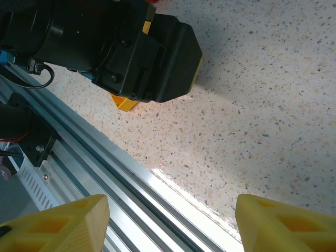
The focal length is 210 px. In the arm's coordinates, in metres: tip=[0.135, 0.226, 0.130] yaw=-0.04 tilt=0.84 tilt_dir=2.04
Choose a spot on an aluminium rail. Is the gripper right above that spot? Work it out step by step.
Aluminium rail: pixel (105, 183)
Where the gripper would land: (233, 191)
Offset right in the image ~ -0.168 m
Offset up in the image ~ 0.006 m
Image right, in the arm's axes = (cos(yaw), sin(yaw)) = (cos(-0.04), sin(-0.04)) = (0.999, -0.040)
Image up, in the arm's axes = (-sin(yaw), cos(yaw)) = (0.040, 0.999)
Move = offset right * image right + offset up * image up = -0.168 * (0.999, -0.040) + 0.006 * (0.040, 0.999) = (-0.168, 0.013) m
Goal = tip + move = (0.135, 0.226) + (-0.168, 0.013) = (-0.033, 0.239) m
Length of the move = sqrt((-0.168)**2 + 0.013**2) = 0.169 m
Lined up (within 0.02 m)? 0.169 >= 0.02, so no
